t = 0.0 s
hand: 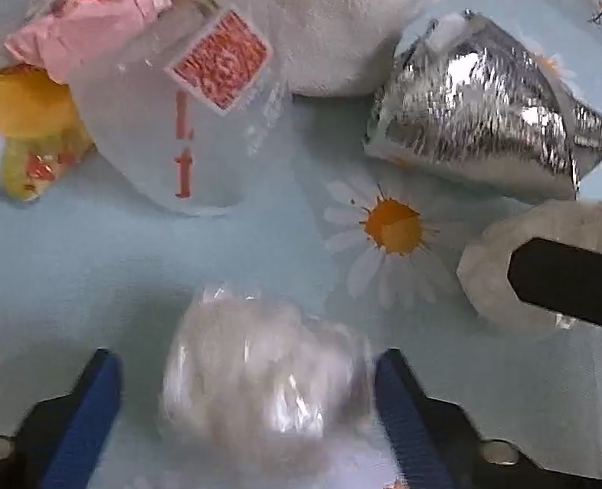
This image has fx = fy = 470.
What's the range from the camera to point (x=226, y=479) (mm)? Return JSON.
{"estimate_mm": 126}
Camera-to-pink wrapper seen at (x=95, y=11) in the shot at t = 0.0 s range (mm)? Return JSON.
{"estimate_mm": 114}
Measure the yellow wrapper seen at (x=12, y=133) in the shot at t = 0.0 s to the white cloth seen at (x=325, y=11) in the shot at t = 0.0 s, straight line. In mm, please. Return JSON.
{"estimate_mm": 109}
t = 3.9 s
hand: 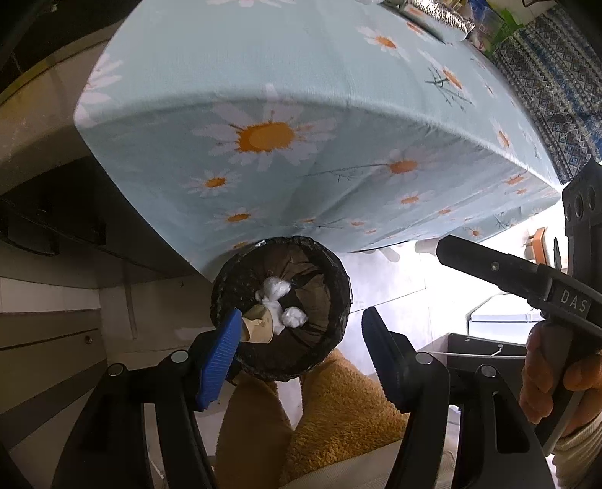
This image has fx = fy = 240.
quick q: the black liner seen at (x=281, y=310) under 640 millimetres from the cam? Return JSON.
{"estimate": true}
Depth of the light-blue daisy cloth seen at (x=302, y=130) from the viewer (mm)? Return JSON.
{"estimate_mm": 100}
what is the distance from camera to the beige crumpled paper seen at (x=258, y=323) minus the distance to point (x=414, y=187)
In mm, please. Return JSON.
{"estimate_mm": 218}
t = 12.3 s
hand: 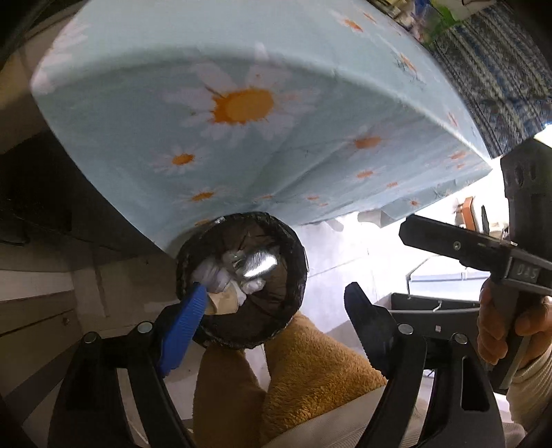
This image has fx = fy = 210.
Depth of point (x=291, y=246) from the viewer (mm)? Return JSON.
{"estimate_mm": 424}
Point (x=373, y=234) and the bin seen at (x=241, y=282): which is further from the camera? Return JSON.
{"estimate": "point (x=373, y=234)"}
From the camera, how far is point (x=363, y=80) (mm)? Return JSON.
{"estimate_mm": 71}
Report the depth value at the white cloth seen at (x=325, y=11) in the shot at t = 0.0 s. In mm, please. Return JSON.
{"estimate_mm": 142}
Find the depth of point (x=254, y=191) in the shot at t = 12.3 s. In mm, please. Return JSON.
{"estimate_mm": 232}
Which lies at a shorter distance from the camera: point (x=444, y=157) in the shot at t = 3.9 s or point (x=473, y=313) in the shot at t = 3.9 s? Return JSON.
{"estimate": "point (x=444, y=157) in the shot at t = 3.9 s"}
